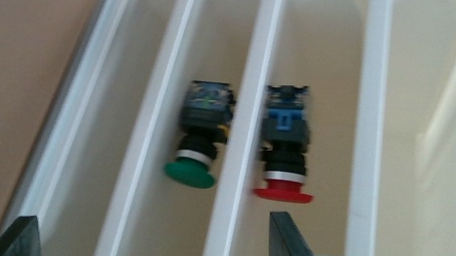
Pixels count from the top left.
Operator: What's the camera depth reading for the red-capped button at (283, 142)?
[A] 0.26 m
[B] 0.14 m
Robot: [A]
Operator: Lateral shift needed to align the end effector with the red-capped button at (283, 142)?
[A] left by 0.08 m
[B] right by 0.08 m
Robot: [B]
Operator: Determine, in the wrist camera frame, whether the TCP must shift up or down to point straight at the red-capped button at (283, 142).
[A] down
[B] up
Robot: [B]
